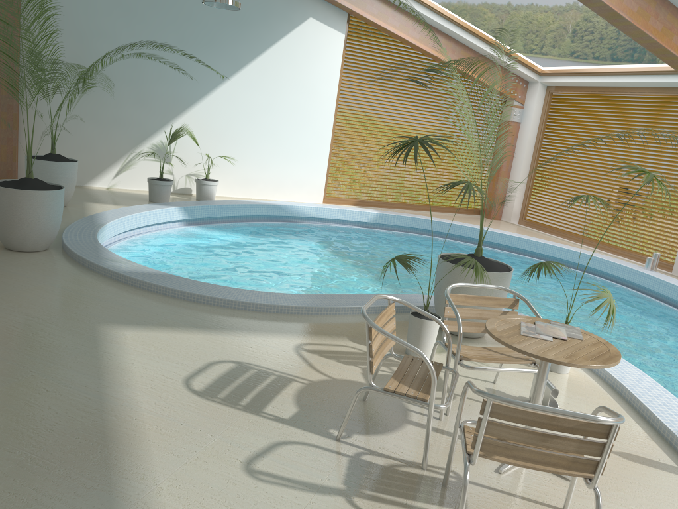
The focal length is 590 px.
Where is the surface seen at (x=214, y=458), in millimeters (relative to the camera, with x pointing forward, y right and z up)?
(2897, -613, -1005)

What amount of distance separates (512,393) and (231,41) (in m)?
8.37

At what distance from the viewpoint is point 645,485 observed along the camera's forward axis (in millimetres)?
3207

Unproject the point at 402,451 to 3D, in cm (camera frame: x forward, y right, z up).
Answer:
(320, 35, -107)

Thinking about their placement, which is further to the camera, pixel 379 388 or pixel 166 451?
pixel 379 388

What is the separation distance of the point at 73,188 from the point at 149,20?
11.1 feet

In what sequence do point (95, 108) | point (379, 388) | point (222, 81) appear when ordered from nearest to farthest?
point (379, 388), point (95, 108), point (222, 81)

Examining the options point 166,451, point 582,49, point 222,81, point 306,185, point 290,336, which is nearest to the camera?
point 166,451

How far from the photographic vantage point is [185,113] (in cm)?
1031

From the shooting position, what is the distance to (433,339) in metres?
4.51

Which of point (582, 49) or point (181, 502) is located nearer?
point (181, 502)

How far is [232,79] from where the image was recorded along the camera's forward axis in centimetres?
1049

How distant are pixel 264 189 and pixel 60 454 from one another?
8.78 meters

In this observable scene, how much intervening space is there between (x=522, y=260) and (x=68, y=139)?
26.2ft

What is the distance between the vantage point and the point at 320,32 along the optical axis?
10.9 m

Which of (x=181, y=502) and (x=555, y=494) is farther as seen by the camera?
(x=555, y=494)

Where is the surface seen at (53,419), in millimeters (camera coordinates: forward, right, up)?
(3028, -1473, -852)

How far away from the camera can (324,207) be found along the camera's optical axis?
36.1 feet

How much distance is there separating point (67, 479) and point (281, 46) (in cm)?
940

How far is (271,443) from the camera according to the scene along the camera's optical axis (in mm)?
3100

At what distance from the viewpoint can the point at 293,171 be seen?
11400mm

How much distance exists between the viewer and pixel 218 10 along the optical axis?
10093 millimetres

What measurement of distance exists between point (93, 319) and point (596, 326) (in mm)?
5570
